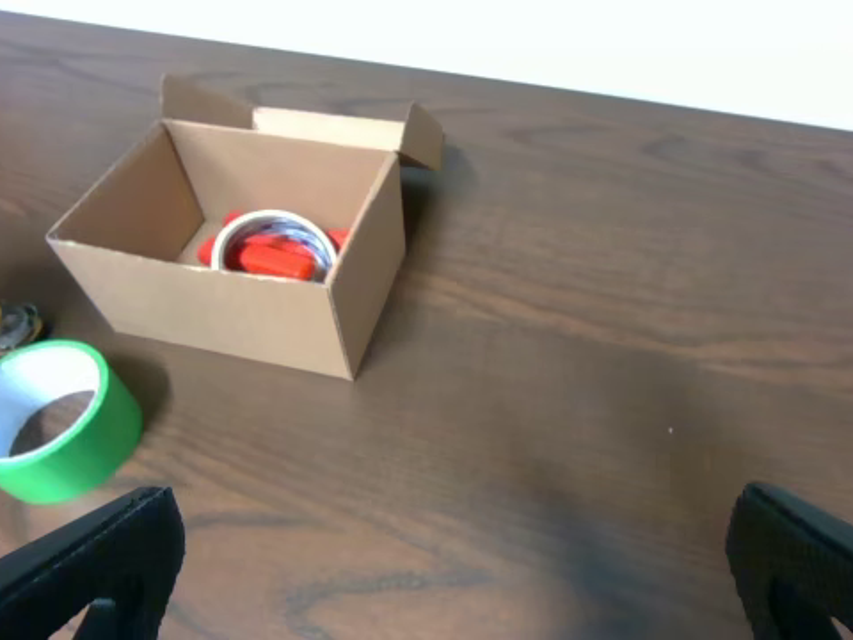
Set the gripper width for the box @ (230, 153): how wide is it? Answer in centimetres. 21.9 cm
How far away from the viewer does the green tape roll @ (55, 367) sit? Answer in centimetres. 37.5 cm
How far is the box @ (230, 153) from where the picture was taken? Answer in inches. 17.1 in
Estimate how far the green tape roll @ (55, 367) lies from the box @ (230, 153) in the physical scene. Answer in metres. 0.191 m
